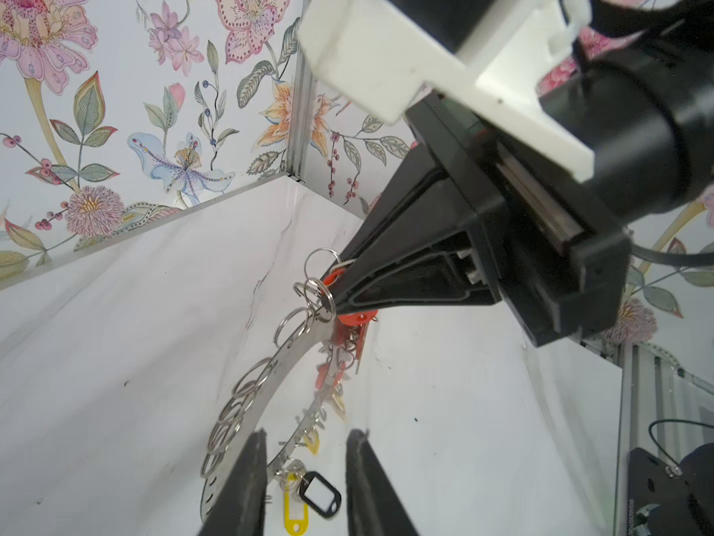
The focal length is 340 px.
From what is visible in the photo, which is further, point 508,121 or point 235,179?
point 235,179

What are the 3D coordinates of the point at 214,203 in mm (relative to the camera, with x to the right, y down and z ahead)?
(-290, -122, 644)

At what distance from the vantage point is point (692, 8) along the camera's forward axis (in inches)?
4.97

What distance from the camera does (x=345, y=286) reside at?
15.8 cm

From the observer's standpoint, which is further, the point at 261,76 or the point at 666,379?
the point at 261,76

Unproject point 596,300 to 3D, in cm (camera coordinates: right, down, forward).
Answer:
(7.6, 0.9, 12.2)

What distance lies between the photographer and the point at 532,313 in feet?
0.478

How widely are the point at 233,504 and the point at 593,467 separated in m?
0.507

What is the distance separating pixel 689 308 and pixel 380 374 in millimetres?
478

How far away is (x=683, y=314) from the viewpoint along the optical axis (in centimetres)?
58.6

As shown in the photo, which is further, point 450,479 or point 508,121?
point 450,479

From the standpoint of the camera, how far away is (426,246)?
0.133m

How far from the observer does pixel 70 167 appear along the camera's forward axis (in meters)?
0.445

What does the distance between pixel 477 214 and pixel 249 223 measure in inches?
22.38

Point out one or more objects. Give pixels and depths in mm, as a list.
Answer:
- yellow-tagged key [295,513]: 317 mm
- black clip [320,491]: 336 mm
- red-tagged key [356,316]: 187 mm

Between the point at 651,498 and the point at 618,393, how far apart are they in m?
0.144

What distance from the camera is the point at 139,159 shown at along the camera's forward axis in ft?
1.744

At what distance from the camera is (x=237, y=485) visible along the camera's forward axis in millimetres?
70
